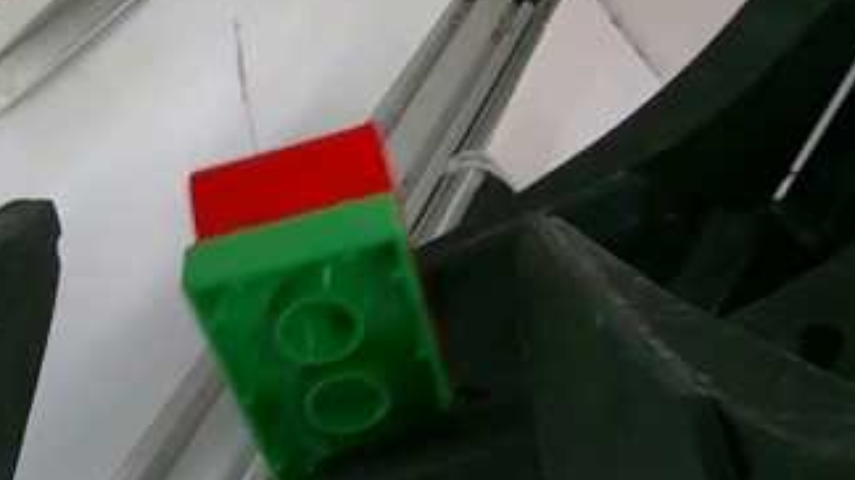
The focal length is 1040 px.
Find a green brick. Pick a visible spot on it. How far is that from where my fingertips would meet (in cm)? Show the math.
Where the fingertips would meet: at (279, 233), depth ≈ 14.9 cm
Green brick: at (307, 304), depth ≈ 15.0 cm
Ahead = object depth - fingertip depth = 15.0 - 14.9 = 0.1 cm
Right of the fingertips ≈ 0.4 cm
Down from the fingertips ≈ 1.0 cm
Distance = √(ahead² + right² + down²) = √(0.1² + 0.4² + 1.0²) = 1.1 cm
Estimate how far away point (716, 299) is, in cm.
19.1
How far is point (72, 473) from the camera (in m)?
0.381
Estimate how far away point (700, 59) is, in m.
0.189
